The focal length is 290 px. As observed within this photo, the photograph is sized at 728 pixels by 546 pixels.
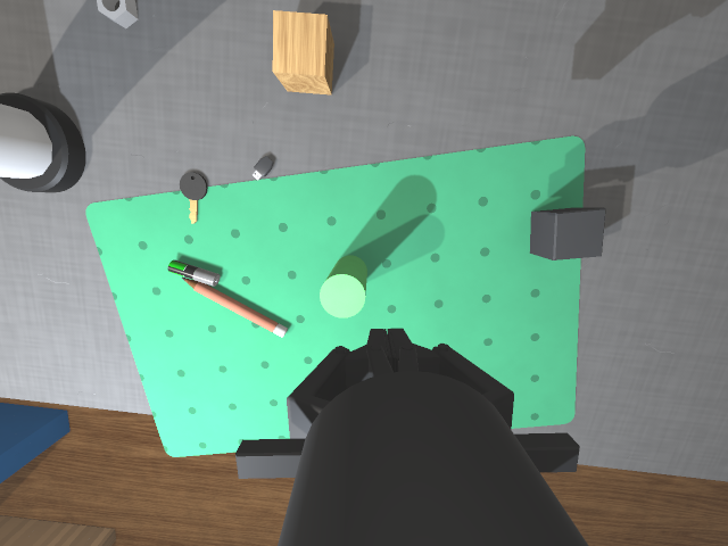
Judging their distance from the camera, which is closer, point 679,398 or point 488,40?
point 488,40

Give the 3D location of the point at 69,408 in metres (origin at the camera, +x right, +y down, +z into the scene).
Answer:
(-1.174, 0.543, 1.165)

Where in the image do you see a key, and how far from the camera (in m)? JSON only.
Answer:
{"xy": [193, 191], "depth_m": 0.303}

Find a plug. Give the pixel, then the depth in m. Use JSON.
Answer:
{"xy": [263, 167], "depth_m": 0.293}

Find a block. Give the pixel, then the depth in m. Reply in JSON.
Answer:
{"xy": [568, 233], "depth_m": 0.262}

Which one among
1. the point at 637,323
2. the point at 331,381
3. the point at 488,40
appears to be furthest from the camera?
the point at 637,323

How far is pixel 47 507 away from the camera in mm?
1287

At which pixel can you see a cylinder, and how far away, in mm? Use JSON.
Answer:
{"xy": [345, 288], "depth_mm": 233}

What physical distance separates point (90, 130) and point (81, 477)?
1.668m

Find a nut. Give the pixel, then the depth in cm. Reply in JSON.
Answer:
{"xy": [120, 15], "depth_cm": 26.0}

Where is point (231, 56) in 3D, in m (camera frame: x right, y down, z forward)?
(-0.126, -0.206, 0.277)

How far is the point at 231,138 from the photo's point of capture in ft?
0.963

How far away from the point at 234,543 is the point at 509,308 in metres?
1.691

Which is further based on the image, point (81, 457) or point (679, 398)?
point (81, 457)

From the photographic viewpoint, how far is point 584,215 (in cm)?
25.8

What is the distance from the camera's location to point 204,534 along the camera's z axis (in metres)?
1.295

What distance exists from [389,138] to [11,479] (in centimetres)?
208.7

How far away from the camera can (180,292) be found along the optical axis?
0.332 m

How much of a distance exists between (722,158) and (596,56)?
0.163 m

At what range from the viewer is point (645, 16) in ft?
0.854

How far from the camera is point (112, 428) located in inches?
46.48

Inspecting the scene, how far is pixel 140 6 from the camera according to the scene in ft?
0.885

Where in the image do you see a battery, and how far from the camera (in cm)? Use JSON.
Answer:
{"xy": [193, 272], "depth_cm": 31.2}
